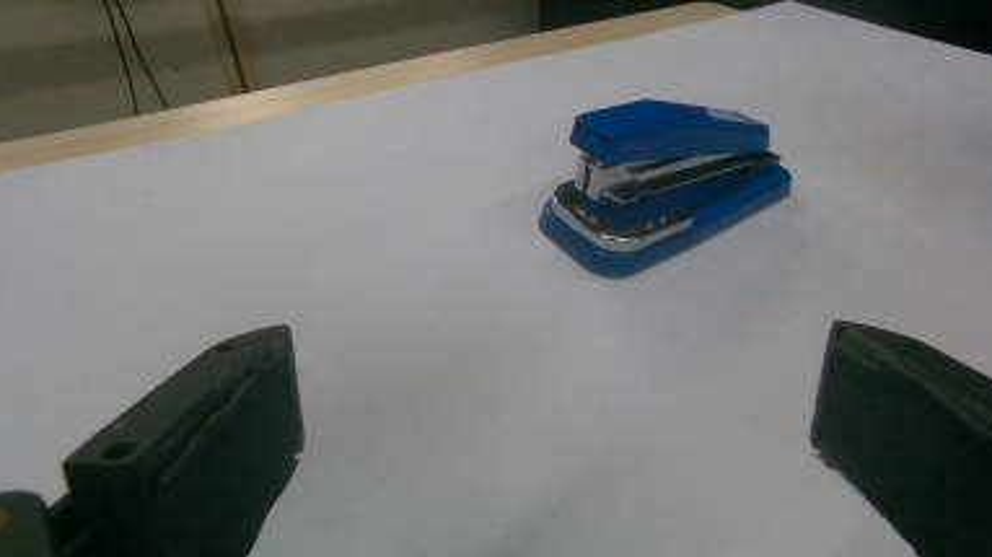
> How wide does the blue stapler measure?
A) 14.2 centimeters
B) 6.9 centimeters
B
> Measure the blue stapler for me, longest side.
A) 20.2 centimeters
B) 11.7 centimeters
B
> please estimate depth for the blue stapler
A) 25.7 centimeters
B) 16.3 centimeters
A
